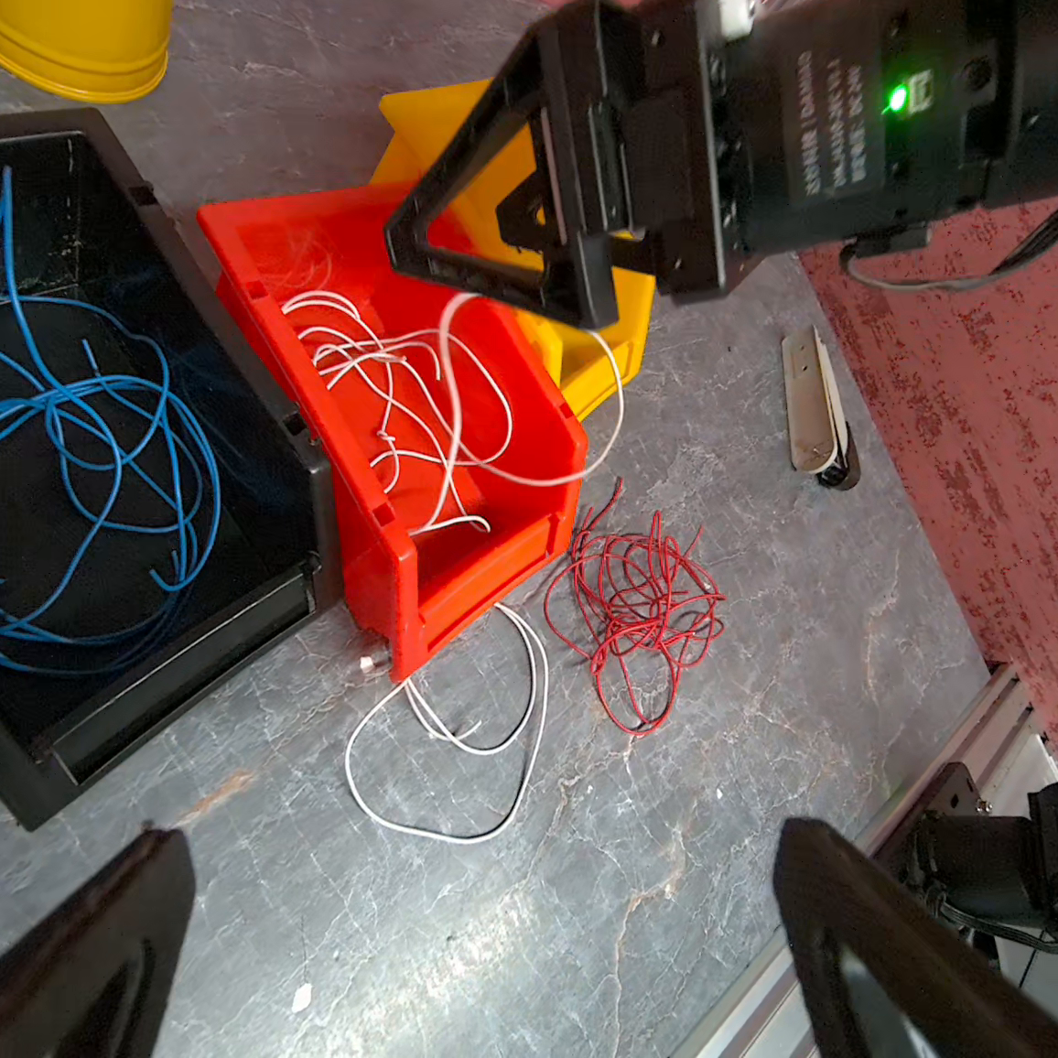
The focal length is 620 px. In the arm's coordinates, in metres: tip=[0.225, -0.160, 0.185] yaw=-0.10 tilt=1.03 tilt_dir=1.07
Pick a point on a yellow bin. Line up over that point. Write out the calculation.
Yellow bin: at (72, 22)
Spot straight below the gripper: (230, 832)
Offset right in the picture ~ -0.121 m
Offset up in the picture ~ 0.294 m
Picture right, in the arm's axes = (cos(yaw), sin(yaw)) = (cos(-0.10), sin(-0.10)) = (0.995, -0.100)
Picture up, in the arm's axes = (-sin(yaw), cos(yaw)) = (0.100, 0.995)
Move = offset right * picture right + offset up * picture up = -0.121 * (0.995, -0.100) + 0.294 * (0.100, 0.995) = (-0.091, 0.305) m
New position = tip + move = (0.225, -0.160) + (-0.091, 0.305) = (0.134, 0.145) m
Length of the move = sqrt((-0.091)**2 + 0.305**2) = 0.318 m
Already lined up (within 0.02 m)? 0.318 >= 0.02, so no
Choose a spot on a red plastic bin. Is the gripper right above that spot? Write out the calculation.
Red plastic bin: at (280, 228)
Spot straight below the gripper: (230, 832)
Offset right in the picture ~ -0.030 m, after correcting for the viewing angle (in raw pixels, the point is right of the landing spot)
Offset up in the picture ~ 0.201 m
Picture right, in the arm's axes = (cos(yaw), sin(yaw)) = (cos(-0.10), sin(-0.10)) = (0.995, -0.100)
Picture up, in the arm's axes = (-sin(yaw), cos(yaw)) = (0.100, 0.995)
Move = offset right * picture right + offset up * picture up = -0.030 * (0.995, -0.100) + 0.201 * (0.100, 0.995) = (-0.010, 0.203) m
New position = tip + move = (0.225, -0.160) + (-0.010, 0.203) = (0.215, 0.043) m
Length of the move = sqrt((-0.010)**2 + 0.203**2) = 0.203 m
Lined up (within 0.02 m)? 0.203 >= 0.02, so no
